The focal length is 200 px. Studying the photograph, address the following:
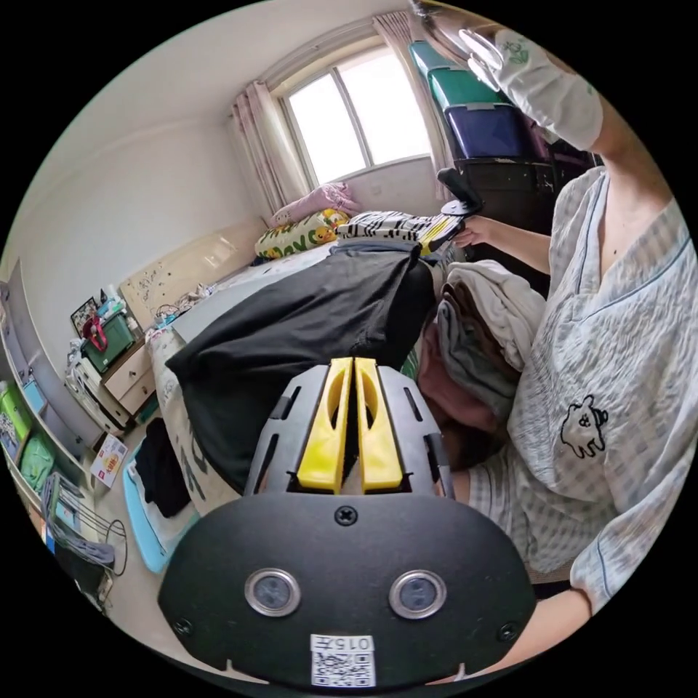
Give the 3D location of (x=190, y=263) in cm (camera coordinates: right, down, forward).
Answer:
(-252.8, -144.1, 240.8)

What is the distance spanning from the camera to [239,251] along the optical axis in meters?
3.017

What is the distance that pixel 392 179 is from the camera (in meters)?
2.013

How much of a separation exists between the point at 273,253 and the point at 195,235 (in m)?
1.572

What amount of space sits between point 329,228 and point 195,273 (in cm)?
224.7

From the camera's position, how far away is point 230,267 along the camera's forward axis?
9.645 ft

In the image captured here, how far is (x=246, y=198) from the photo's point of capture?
2897 mm

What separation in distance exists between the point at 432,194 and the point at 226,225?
10.809 ft

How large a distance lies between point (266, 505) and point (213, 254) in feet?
12.710

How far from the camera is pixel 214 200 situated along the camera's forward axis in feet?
8.039

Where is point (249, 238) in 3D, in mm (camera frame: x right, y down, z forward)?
(-1877, -2150, 3107)

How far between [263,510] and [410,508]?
0.141 ft

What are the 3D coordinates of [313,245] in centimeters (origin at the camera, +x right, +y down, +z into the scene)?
(-44.0, -128.4, 216.2)

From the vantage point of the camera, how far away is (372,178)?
2111 mm

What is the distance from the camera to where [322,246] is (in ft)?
6.634

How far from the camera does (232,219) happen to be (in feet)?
9.201

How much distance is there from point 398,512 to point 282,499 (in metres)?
0.034

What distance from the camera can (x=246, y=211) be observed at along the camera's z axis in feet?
9.739
